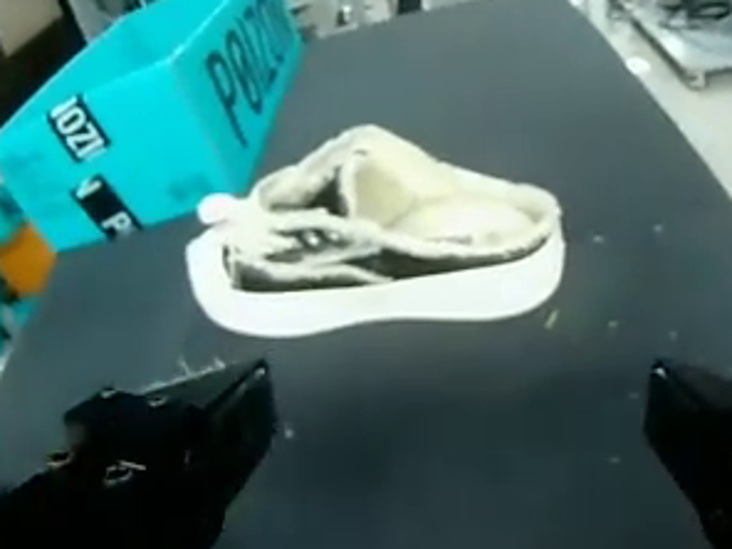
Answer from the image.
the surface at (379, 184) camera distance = 32 cm
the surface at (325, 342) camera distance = 35 cm
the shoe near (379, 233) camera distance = 27 cm
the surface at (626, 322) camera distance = 28 cm
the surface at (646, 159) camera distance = 36 cm
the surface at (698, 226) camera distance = 30 cm
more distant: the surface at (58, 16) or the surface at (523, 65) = the surface at (58, 16)
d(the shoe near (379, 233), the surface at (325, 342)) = 11 cm
